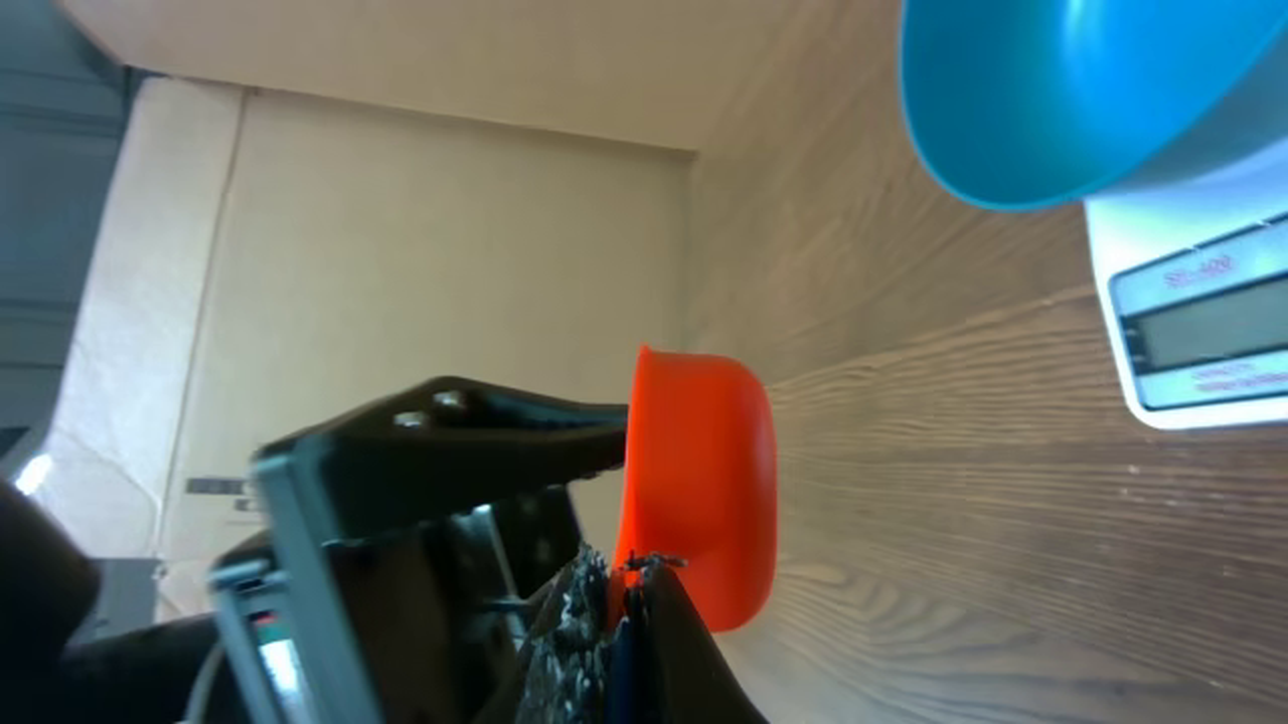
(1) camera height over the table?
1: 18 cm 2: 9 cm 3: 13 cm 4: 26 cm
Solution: 4
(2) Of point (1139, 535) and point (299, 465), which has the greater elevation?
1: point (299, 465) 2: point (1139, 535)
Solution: 1
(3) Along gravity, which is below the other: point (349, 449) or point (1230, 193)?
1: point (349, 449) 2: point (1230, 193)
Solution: 2
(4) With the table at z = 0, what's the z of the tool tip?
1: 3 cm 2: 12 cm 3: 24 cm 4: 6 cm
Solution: 3
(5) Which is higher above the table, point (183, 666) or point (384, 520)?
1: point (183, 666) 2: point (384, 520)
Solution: 1
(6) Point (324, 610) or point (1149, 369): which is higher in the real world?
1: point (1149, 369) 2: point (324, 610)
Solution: 2
